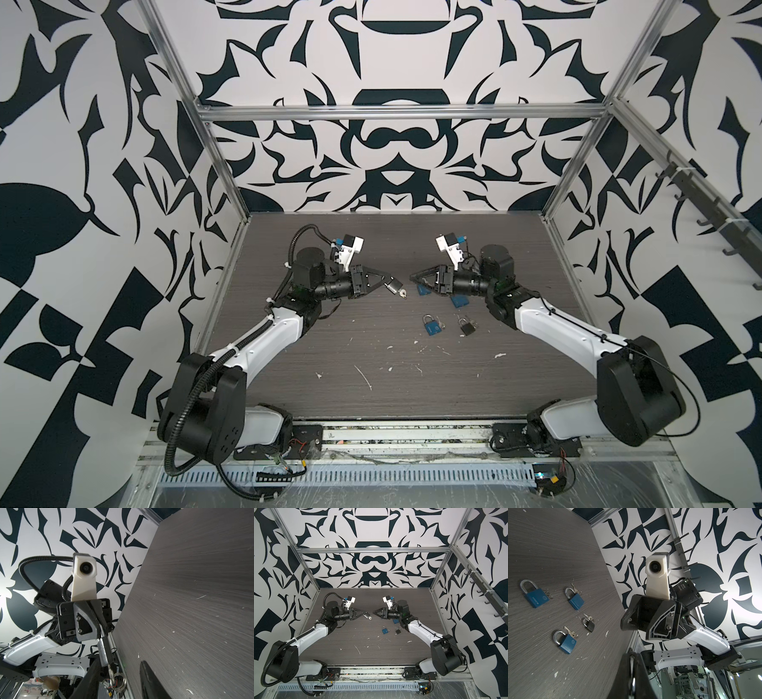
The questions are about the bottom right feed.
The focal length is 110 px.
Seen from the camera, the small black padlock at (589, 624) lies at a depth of 37.9 centimetres.
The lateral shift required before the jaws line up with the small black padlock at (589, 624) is 14.3 centimetres left.
